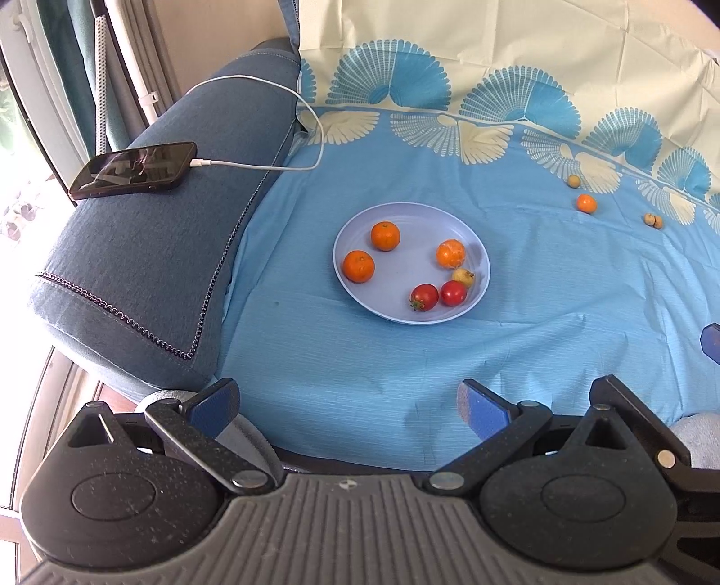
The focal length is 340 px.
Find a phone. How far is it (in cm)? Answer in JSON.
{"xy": [143, 169], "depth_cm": 29.2}
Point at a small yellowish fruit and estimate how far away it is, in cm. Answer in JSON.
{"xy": [461, 275], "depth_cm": 38.4}
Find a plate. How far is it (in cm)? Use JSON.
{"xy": [411, 265], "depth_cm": 41.5}
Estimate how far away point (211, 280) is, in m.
0.362
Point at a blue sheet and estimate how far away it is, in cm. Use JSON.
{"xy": [586, 297], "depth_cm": 38.1}
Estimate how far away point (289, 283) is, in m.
0.406
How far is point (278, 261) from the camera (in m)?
0.425
